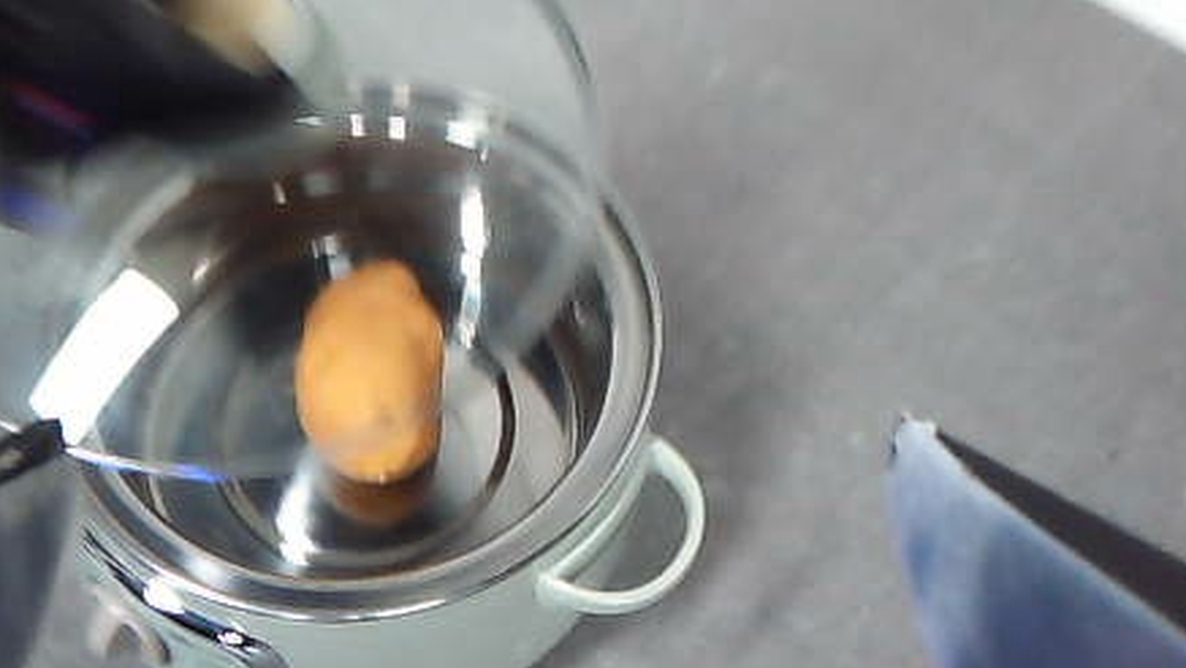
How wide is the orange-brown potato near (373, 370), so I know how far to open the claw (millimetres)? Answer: Approximately 59 mm
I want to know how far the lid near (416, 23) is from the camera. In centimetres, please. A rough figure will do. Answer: Approximately 76 cm
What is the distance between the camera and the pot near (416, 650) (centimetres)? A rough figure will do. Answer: Approximately 43 cm
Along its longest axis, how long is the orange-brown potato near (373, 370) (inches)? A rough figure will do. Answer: Approximately 4 in
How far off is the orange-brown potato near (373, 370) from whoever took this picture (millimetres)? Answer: Approximately 491 mm
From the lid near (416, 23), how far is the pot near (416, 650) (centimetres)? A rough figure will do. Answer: Approximately 43 cm
